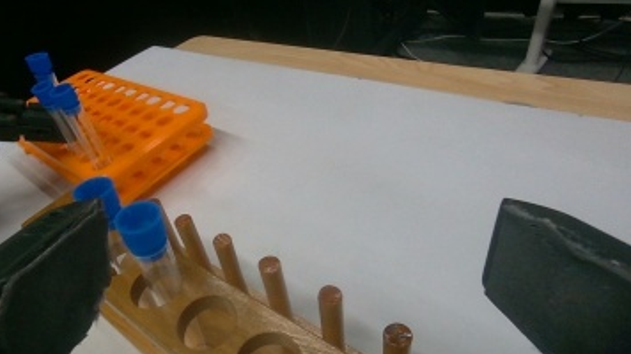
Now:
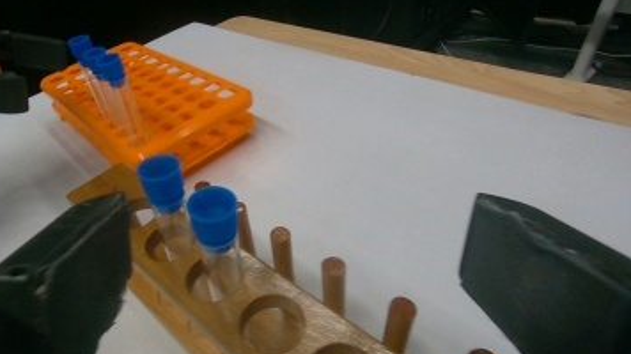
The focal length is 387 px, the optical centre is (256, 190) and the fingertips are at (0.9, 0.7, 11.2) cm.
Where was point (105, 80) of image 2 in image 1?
[60, 110]
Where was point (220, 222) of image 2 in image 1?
[146, 232]
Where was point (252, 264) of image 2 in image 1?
[188, 270]
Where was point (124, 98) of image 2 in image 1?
[82, 124]
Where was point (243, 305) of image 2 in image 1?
[182, 308]
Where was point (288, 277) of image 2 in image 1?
[235, 280]
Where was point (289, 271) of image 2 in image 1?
[237, 275]
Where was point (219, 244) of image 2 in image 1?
[149, 253]
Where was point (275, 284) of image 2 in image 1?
[210, 285]
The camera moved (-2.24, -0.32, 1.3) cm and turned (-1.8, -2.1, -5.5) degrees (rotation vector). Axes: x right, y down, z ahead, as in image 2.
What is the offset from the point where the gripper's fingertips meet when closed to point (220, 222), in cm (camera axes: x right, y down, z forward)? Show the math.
In image 1: (146, 232)
Lens distortion: small
With the camera's turn undone = (146, 232) rotated by (1.8, 2.1, 5.5) degrees = (159, 209)
Disparity in x = 159 - 220 = -61 px
Pixels from centre = 159 - 256 = -97 px
Depth = (focal length * move right - pixels from centre * move ahead) / disparity = (387 * (-2.24) - (-97) * 1.3) / (-61) = (-866.88 - (-126.1)) / (-61) = -740.78 / (-61) = 12.1 cm
Right of the camera = (x - centre x) * depth / focal length = (220 - 256) * 12.1 / 387 = -1.1 cm
Down from the camera = (y - centre y) * depth / focal length = (222 - 190) * 12.1 / 387 = 1.0 cm
Offset = (right, down, depth) - fingertips = (-1.1, 1.0, 12.1) - (0.9, 0.7, 11.2) = (-2.0, 0.3, 0.9) cm
Between the fingers? maybe
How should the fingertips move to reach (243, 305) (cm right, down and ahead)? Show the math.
In image 1: (182, 308)
Lens distortion: small
With the camera's turn undone = (182, 308) rotated by (1.8, 2.1, 5.5) degrees = (187, 287)
Disparity in x = 187 - 243 = -56 px
Pixels from centre = 187 - 256 = -69 px
Depth = (focal length * move right - pixels from centre * move ahead) / disparity = (387 * (-2.24) - (-69) * 1.3) / (-56) = (-866.88 - (-89.7)) / (-56) = -777.18 / (-56) = 13.9 cm
Right of the camera = (x - centre x) * depth / focal length = (243 - 256) * 13.9 / 387 = -0.5 cm
Down from the camera = (y - centre y) * depth / focal length = (305 - 190) * 13.9 / 387 = 4.1 cm
Offset = (right, down, depth) - fingertips = (-0.5, 4.1, 13.9) - (0.9, 0.7, 11.2) = (-1.4, 3.4, 2.7) cm
Between the fingers? no
